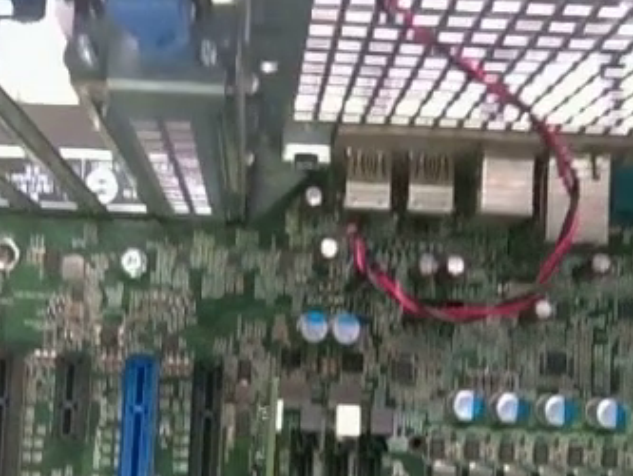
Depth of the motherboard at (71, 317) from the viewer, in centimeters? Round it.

Approx. 22 centimeters

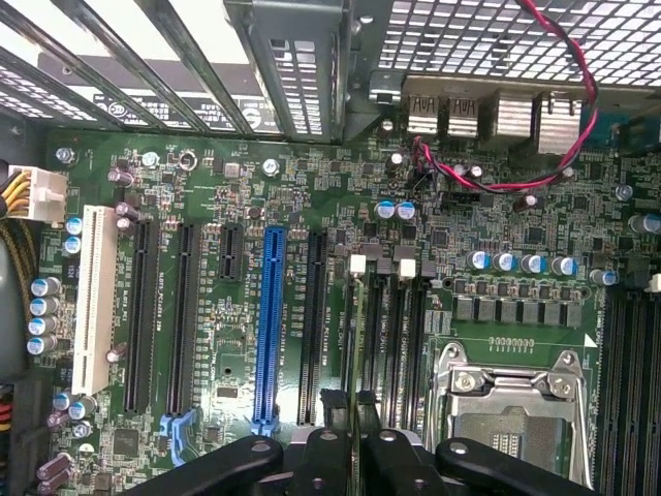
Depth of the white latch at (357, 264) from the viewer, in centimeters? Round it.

Approx. 18 centimeters

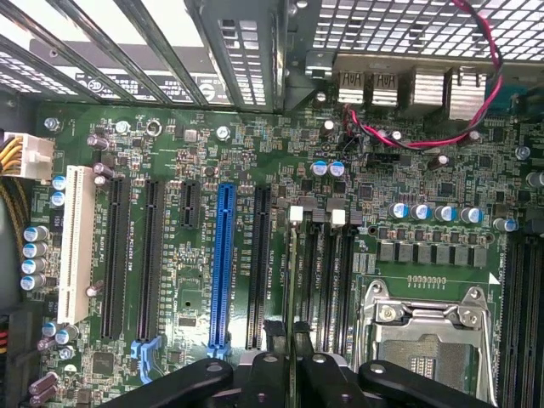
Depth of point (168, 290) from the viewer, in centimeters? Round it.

Approx. 19 centimeters

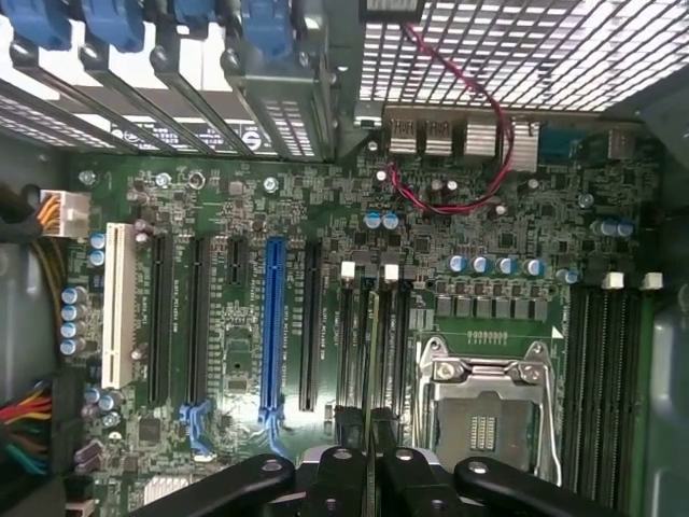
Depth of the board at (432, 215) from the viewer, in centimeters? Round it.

Approx. 23 centimeters

